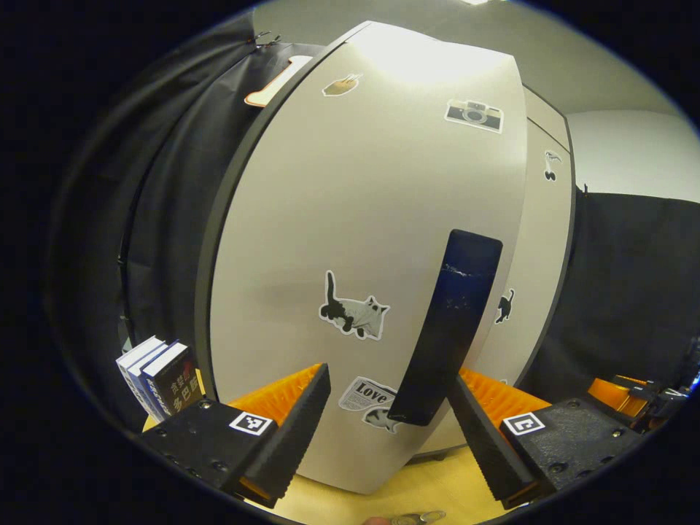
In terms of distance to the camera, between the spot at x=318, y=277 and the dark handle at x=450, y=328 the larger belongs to the spot at x=318, y=277.
